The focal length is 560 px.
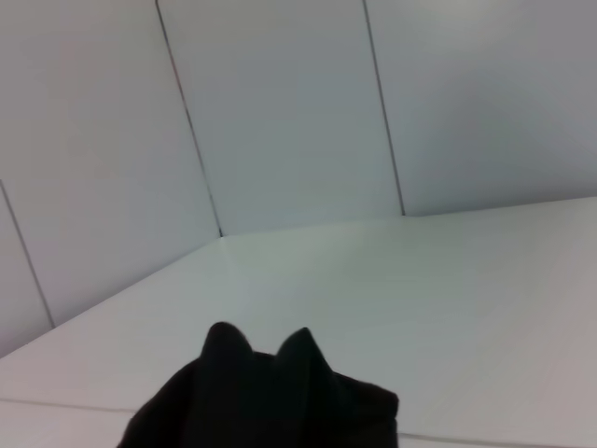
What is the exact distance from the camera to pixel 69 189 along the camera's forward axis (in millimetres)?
903

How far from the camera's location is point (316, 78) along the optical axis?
96.3cm

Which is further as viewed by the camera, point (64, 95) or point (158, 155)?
point (158, 155)

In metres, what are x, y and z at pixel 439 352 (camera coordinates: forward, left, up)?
(0.487, -0.117, -0.109)

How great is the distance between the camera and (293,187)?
1.051 metres

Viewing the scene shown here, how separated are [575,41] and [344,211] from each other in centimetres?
44.3

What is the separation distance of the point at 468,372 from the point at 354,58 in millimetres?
616

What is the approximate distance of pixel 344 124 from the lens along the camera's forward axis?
38.01 inches

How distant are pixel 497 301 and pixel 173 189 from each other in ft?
2.271

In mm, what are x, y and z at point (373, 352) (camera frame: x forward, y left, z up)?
(515, -63, -115)

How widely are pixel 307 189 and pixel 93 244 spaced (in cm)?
37.9

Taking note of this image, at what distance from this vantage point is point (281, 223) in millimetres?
1091

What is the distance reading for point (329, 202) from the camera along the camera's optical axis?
1026 millimetres

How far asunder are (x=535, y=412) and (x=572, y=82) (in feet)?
1.861

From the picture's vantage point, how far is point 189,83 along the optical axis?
1084 millimetres

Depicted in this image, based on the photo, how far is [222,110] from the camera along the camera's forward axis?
107.0 cm

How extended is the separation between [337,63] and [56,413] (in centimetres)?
66.1

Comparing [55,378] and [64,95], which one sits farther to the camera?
[64,95]

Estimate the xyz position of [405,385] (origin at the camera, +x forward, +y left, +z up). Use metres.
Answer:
(0.448, -0.080, -0.126)

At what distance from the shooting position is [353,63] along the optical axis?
0.925 m

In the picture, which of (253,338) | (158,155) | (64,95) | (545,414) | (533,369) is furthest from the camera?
(158,155)

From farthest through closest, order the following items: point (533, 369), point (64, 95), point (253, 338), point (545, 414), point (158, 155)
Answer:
point (158, 155), point (64, 95), point (253, 338), point (533, 369), point (545, 414)

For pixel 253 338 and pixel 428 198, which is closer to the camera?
pixel 253 338
